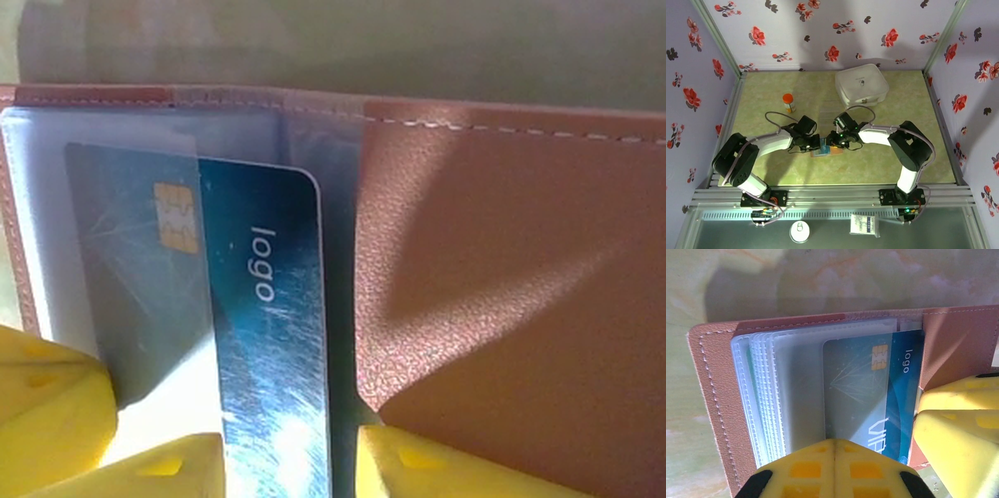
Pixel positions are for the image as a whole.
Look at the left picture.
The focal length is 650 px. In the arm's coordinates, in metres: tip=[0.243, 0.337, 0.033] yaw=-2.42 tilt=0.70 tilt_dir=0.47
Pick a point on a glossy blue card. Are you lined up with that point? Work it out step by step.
Glossy blue card: at (266, 307)
Where the gripper would land if lowered straight down: (322, 434)
Gap right in the picture ≈ -0.010 m
Gap up in the picture ≈ 0.019 m
Picture right, in the arm's axes = (cos(yaw), sin(yaw)) = (cos(-2.42), sin(-2.42)) = (-0.751, -0.661)
Picture up, in the arm's axes = (-sin(yaw), cos(yaw)) = (0.661, -0.751)
Move = gap right * picture right + gap up * picture up = -0.010 * (-0.751, -0.661) + 0.019 * (0.661, -0.751) = (0.020, -0.008) m
Target = tip + move = (0.243, 0.337) + (0.020, -0.008) = (0.263, 0.329) m
Length of the move = sqrt(0.020^2 + (-0.008)^2) = 0.022 m
Lined up (within 0.02 m)? 0.022 >= 0.02, so no
